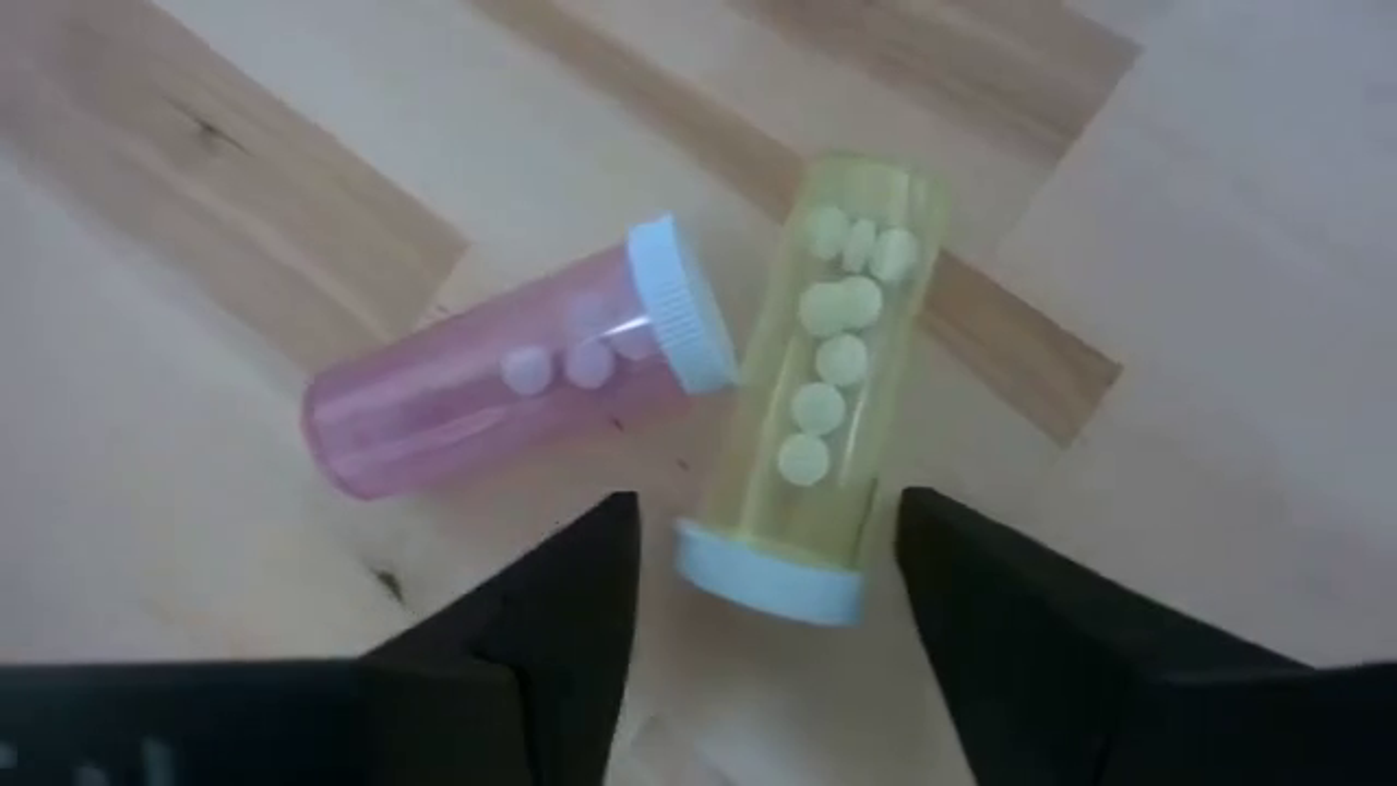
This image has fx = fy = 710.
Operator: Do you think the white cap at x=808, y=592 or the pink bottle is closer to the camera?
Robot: the white cap
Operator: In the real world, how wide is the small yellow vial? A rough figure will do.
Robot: 2cm
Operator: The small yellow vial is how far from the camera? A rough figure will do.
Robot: 11cm
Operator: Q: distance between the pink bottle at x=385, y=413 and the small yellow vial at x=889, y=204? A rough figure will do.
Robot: 8cm
